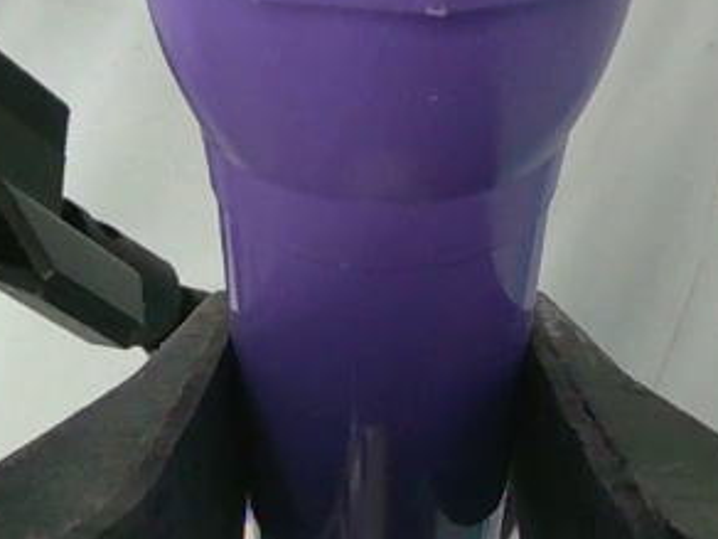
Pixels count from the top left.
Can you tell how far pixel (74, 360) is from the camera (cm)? 47.9 cm.
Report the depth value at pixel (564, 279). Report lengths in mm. 398 mm.
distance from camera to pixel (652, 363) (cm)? 37.2 cm.
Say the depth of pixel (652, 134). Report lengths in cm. 40.4 cm.
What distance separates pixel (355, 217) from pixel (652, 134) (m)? 0.338 m.
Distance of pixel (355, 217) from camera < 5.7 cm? No.
